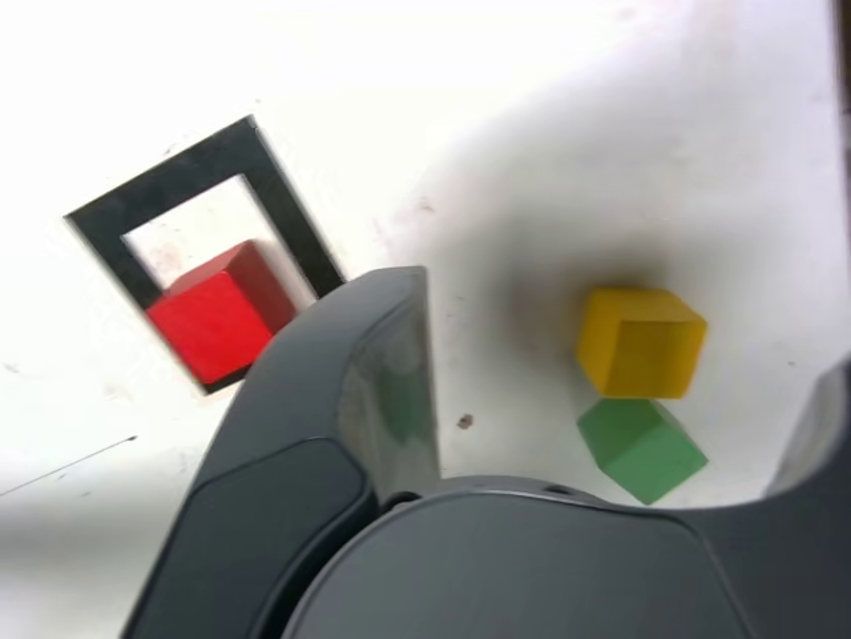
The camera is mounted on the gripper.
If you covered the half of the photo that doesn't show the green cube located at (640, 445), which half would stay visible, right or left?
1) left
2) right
2)
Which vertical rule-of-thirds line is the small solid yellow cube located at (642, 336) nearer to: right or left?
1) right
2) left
1)
